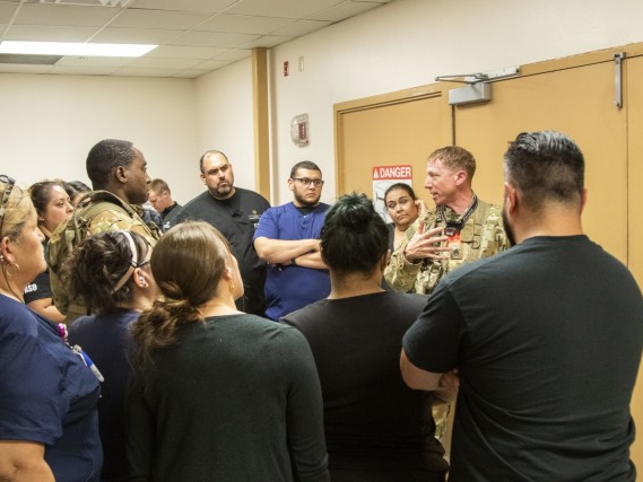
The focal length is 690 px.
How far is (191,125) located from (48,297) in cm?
508

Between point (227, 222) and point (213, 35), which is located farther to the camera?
point (213, 35)

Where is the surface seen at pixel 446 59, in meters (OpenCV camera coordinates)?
(0.76, -1.10, 4.20)

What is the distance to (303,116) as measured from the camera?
567 cm

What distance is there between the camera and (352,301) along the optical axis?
1.76 metres

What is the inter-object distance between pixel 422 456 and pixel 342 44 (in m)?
3.95

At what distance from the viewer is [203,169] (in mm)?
4546

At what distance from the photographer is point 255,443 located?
4.96 ft

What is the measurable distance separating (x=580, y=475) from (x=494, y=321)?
359 mm

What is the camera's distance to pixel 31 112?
705 cm

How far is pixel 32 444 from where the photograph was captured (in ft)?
4.57

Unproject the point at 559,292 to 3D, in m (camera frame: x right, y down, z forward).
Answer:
(0.49, 0.11, 1.42)

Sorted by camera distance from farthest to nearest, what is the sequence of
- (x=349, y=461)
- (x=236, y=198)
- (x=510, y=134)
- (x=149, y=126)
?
(x=149, y=126) > (x=236, y=198) > (x=510, y=134) > (x=349, y=461)

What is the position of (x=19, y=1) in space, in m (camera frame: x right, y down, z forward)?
(-1.90, -1.50, 4.30)

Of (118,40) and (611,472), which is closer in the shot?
(611,472)

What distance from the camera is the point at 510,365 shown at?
1436mm

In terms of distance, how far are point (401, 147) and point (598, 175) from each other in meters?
1.54

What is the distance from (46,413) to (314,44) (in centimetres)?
453

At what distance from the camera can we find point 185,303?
60.3 inches

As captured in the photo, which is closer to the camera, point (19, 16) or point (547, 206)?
point (547, 206)

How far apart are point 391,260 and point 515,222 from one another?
62.9 inches

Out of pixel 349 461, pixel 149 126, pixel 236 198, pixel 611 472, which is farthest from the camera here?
pixel 149 126

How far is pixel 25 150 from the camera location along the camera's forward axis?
7019mm
